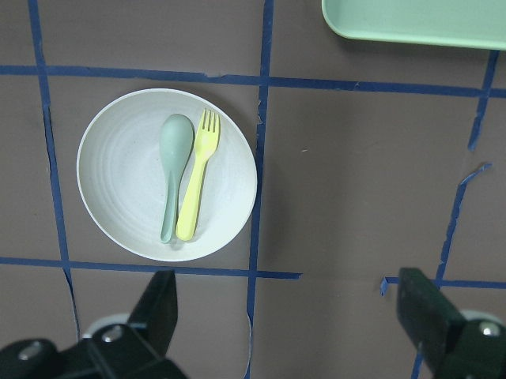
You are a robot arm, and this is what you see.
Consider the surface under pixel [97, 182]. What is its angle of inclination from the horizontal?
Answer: ~37°.
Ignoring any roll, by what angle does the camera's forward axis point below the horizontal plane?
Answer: ~71°.
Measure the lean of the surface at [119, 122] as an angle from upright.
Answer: ~55°.
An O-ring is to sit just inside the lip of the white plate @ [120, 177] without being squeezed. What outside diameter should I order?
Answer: ~18cm.
